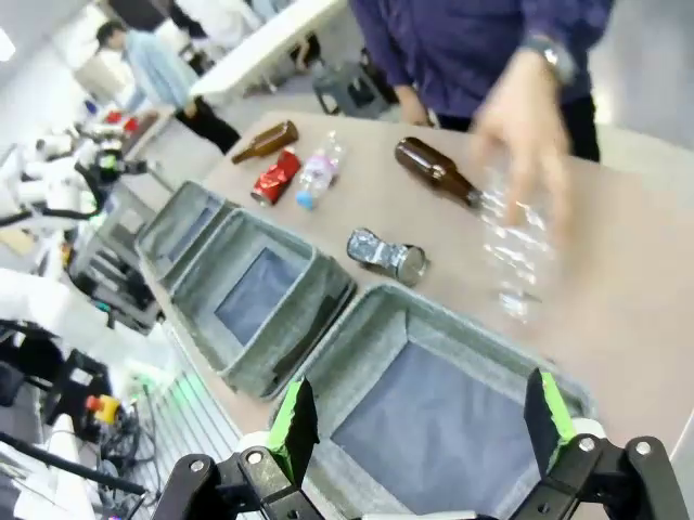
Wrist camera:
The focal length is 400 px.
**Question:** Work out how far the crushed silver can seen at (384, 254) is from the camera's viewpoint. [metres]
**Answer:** 0.508 m

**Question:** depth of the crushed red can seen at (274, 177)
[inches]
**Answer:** 30.4 in

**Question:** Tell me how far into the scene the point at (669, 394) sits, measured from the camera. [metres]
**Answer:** 0.272 m

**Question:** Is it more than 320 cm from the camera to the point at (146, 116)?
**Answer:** no

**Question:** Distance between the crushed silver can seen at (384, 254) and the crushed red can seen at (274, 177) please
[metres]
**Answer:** 0.365 m

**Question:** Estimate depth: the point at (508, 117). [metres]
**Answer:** 0.331 m

